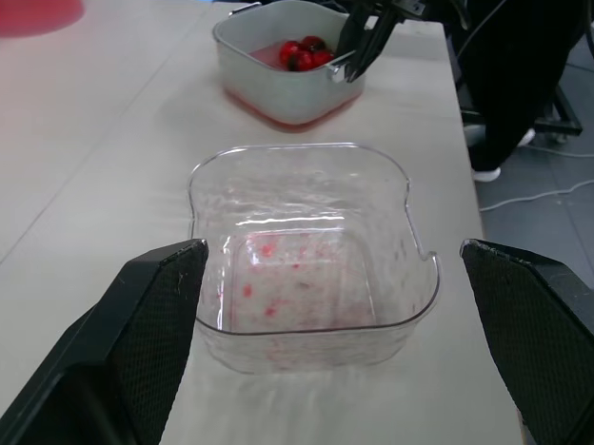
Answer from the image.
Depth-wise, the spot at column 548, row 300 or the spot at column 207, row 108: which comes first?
the spot at column 548, row 300

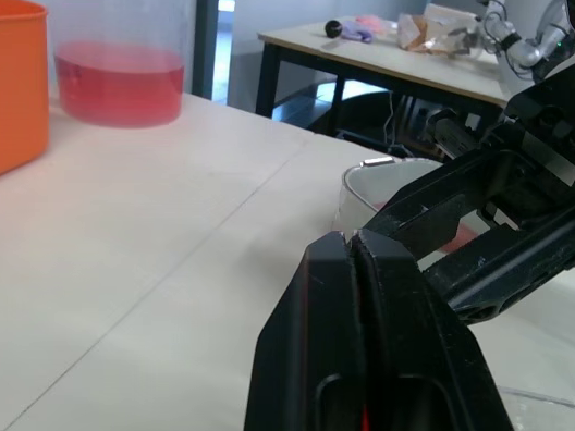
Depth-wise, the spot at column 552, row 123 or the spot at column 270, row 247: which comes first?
the spot at column 552, row 123

